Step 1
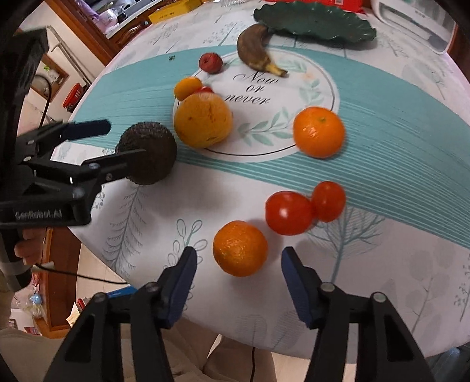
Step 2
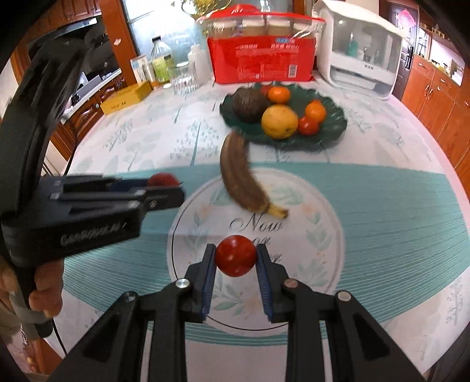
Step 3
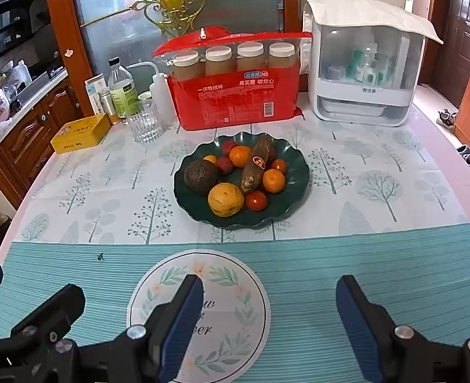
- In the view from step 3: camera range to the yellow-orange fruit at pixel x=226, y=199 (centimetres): 39.8
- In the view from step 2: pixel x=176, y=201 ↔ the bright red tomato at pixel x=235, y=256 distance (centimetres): 7.4
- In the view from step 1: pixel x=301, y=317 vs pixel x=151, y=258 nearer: pixel x=301, y=317
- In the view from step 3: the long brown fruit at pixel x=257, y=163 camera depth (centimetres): 44.6
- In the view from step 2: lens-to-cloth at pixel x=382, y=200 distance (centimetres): 19.5
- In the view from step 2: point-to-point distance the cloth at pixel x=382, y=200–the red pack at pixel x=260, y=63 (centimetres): 42.1
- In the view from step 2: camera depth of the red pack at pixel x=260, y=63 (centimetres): 36.2
